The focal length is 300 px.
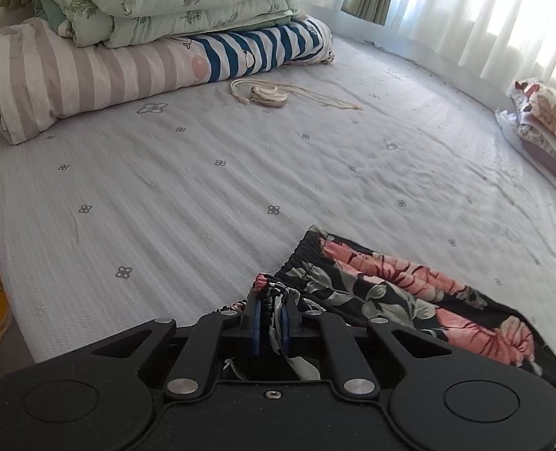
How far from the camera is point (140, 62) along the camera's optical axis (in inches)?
13.99

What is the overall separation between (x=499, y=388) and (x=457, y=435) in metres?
0.020

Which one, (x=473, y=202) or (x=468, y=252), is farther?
(x=473, y=202)

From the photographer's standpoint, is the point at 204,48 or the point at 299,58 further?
the point at 299,58

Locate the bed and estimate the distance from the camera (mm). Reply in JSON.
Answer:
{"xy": [194, 198], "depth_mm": 281}

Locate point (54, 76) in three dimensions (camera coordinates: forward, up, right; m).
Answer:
(0.264, 0.189, -0.280)

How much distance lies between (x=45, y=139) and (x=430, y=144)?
66.1cm

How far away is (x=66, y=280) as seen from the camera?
0.189 metres

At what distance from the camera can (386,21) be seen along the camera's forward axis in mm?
1279

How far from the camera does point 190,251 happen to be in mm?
239

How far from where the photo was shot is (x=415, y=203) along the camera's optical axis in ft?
1.218

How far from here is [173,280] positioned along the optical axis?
0.712 ft

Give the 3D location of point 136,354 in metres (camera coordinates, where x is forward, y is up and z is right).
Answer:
(0.069, -0.035, -0.038)

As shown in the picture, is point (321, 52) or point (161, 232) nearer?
point (161, 232)

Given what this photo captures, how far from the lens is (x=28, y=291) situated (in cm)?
17.1

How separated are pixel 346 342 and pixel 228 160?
284 millimetres

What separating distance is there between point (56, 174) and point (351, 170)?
0.361m

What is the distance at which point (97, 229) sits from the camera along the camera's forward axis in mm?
228
